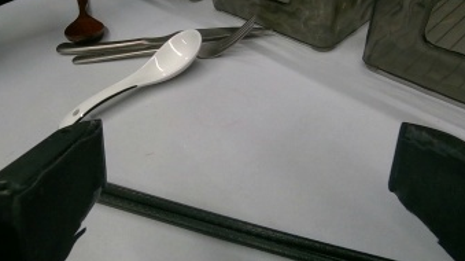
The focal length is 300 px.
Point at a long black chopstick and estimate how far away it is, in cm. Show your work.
Position in the image: (332, 257)
Endpoints: (260, 249), (266, 228)
Apparent span = √((266 − 260)² + (249 − 228)²) = 22 px
Actual span ≈ 1.0 cm
Distance from the camera = focal length × actual span / apparent span = 300 × 1.0 / 22 = 13.6 cm
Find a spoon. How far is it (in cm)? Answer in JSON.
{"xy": [173, 58], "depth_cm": 24.6}
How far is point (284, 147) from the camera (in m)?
0.179
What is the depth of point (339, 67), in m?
0.218
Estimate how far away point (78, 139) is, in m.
0.076
